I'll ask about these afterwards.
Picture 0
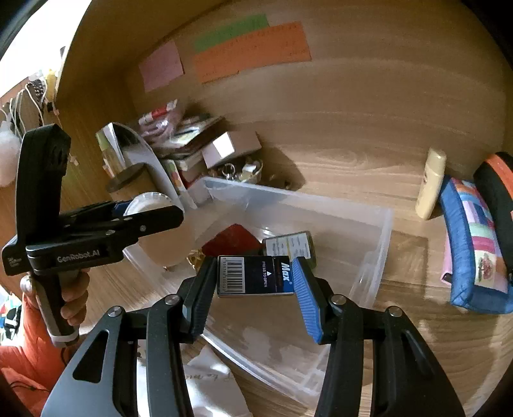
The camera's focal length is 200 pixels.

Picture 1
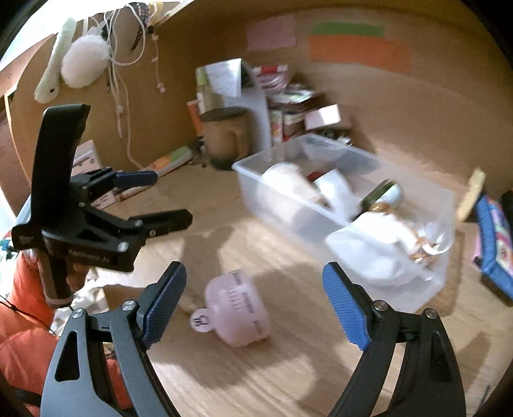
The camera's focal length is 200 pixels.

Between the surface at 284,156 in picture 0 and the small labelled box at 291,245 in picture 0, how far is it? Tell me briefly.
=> They're about 0.189 m apart.
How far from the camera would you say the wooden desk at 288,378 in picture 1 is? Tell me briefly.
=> It's about 0.119 m away.
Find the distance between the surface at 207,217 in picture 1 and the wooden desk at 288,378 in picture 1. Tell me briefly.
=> It's about 0.234 m.
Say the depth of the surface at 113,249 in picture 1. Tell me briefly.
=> Close to 0.099 m.
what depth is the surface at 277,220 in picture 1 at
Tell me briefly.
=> Close to 0.237 m.
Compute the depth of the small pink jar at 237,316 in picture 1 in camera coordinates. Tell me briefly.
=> Approximately 0.113 m.
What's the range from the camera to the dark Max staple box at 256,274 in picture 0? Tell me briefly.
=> Roughly 0.116 m.
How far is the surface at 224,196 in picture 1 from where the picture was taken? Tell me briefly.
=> That's 0.324 m.
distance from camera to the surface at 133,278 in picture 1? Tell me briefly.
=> Estimated at 0.208 m.
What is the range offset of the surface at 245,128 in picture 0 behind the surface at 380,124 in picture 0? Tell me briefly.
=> 0.117 m behind.
